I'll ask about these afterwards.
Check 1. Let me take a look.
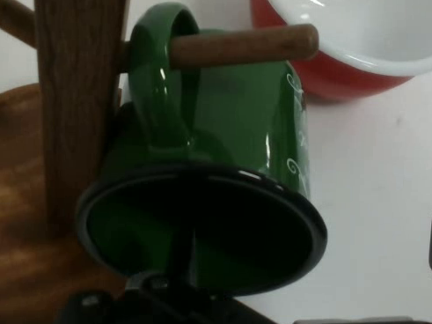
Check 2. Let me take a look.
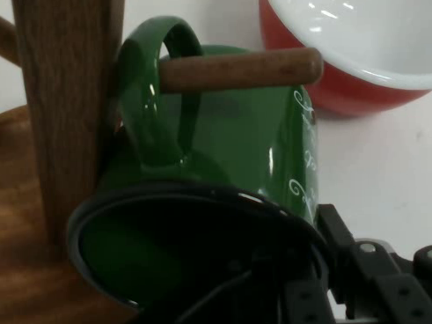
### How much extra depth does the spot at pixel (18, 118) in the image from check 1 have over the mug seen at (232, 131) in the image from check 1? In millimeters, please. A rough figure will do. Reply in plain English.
It's 123 mm farther away.

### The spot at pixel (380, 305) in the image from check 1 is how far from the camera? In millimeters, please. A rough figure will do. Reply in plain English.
I'd say 305 mm.

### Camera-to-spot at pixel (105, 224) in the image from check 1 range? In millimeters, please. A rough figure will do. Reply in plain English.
Maybe 222 mm.

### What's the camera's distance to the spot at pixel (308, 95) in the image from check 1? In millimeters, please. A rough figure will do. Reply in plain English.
Roughly 360 mm from the viewpoint.

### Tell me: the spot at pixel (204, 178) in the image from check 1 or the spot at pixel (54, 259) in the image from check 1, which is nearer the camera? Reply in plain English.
Closer: the spot at pixel (204, 178) in the image from check 1

